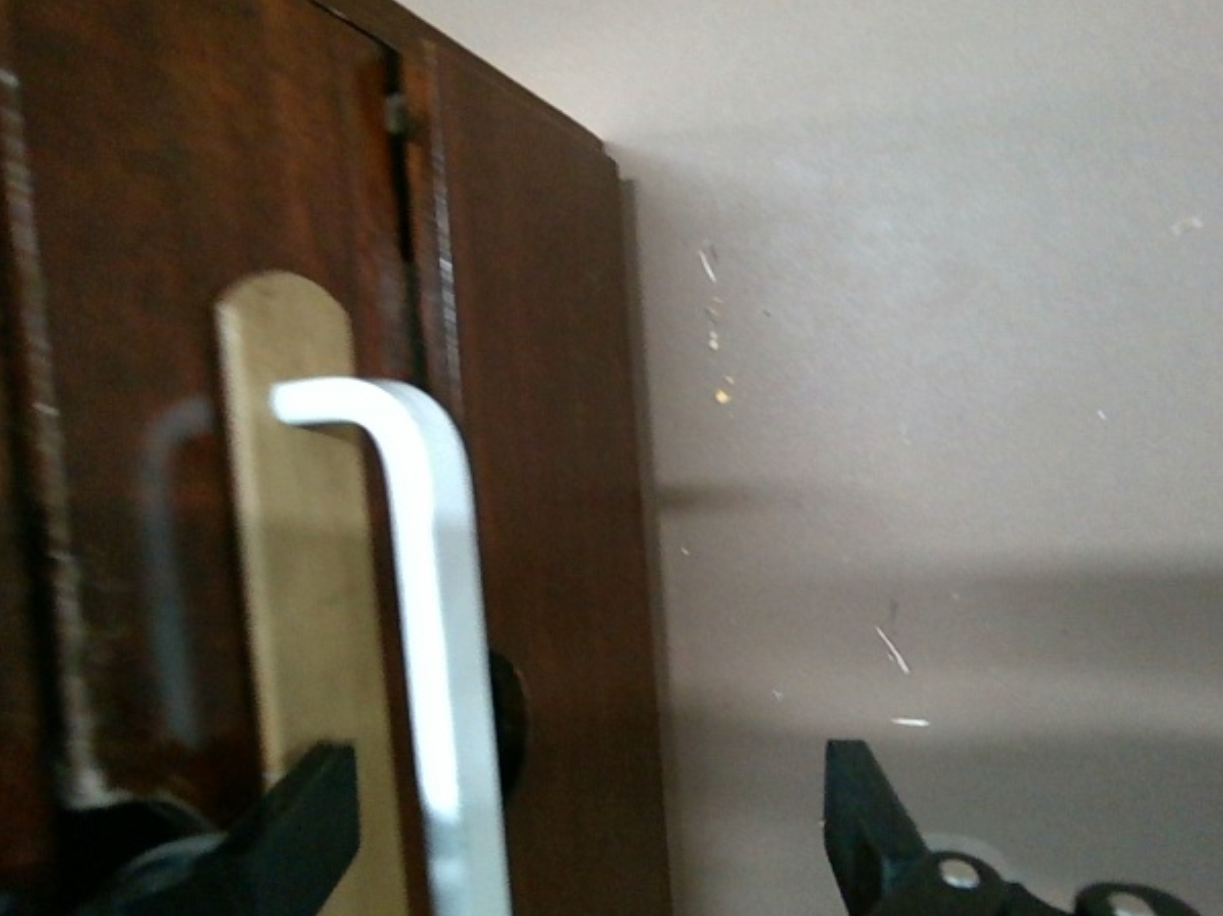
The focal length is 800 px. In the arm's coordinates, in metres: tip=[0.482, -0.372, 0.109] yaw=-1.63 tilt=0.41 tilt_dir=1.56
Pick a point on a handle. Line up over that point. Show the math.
Handle: pixel (442, 636)
Going straight down, the gripper lands at: (745, 609)
Offset right in the image ≈ -0.009 m
Offset up in the image ≈ 0.037 m (measured parallel to the ground, though from here the point appears below the landing spot)
Image right, in the arm's axes = (cos(yaw), sin(yaw)) = (cos(-1.63), sin(-1.63)) = (-0.059, -0.998)
Image up, in the arm's axes = (-sin(yaw), cos(yaw)) = (0.998, -0.059)
Move = offset right × image right + offset up × image up = -0.009 × (-0.059, -0.998) + 0.037 × (0.998, -0.059) = (0.037, 0.007) m
Target = tip + move = (0.482, -0.372) + (0.037, 0.007) = (0.519, -0.365) m
Distance to move = √(0.037² + 0.007²) = 0.038 m
Already lined up (within 0.02 m)? 0.038 ≥ 0.02, so no
